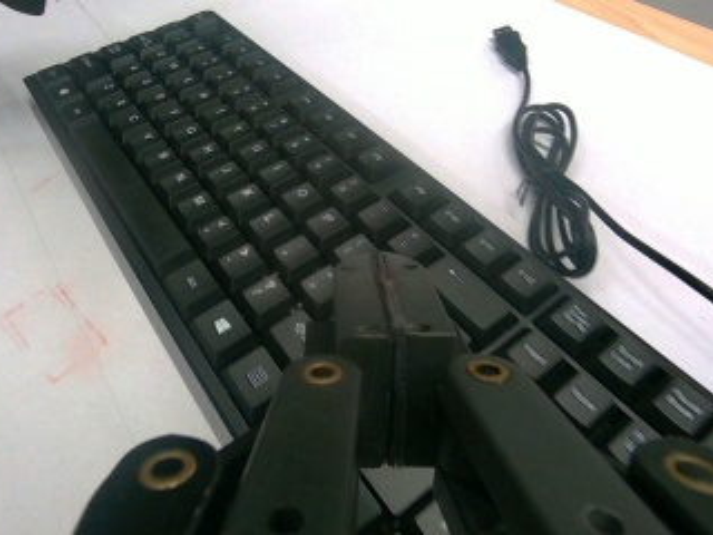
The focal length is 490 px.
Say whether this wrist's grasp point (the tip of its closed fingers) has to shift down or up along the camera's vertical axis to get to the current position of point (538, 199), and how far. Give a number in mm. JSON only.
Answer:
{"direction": "up", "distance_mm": 38}

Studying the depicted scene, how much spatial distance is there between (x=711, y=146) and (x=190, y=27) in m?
0.312

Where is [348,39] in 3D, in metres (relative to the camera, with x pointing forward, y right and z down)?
(0.329, -0.006, -0.156)

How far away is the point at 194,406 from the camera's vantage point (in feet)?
0.551

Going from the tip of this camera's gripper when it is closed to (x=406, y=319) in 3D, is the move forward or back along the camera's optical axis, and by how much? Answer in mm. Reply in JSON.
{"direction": "back", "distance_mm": 30}

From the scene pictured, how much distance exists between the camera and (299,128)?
0.766 feet

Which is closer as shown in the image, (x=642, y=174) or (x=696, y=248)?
(x=696, y=248)

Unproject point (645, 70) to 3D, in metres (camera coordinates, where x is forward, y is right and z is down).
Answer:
(0.315, 0.183, -0.125)

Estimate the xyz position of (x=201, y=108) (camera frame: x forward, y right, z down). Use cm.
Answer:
(24.5, -8.0, -8.2)

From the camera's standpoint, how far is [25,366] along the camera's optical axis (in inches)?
6.88

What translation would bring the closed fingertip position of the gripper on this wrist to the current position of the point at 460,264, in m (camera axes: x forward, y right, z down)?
(0.072, 0.036, -0.008)

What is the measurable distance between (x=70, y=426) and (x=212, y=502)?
14.0 centimetres

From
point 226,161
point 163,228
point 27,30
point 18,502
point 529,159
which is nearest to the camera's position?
point 18,502

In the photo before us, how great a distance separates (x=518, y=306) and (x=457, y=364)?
0.107 meters

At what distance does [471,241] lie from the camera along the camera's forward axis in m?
0.188

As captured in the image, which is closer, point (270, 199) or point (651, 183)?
point (270, 199)

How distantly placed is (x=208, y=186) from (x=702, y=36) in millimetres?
356

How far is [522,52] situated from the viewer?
0.310 meters

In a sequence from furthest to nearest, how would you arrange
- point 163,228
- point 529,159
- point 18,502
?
point 529,159, point 163,228, point 18,502

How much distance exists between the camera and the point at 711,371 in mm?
184

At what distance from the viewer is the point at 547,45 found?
13.03 inches

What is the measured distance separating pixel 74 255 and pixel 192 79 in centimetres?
11.6

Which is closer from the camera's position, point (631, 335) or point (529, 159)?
point (631, 335)

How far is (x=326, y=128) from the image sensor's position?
9.15 inches

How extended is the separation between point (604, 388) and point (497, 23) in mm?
287

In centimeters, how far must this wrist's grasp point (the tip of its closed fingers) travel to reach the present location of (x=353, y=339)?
3.5

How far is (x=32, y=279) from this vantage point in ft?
0.656
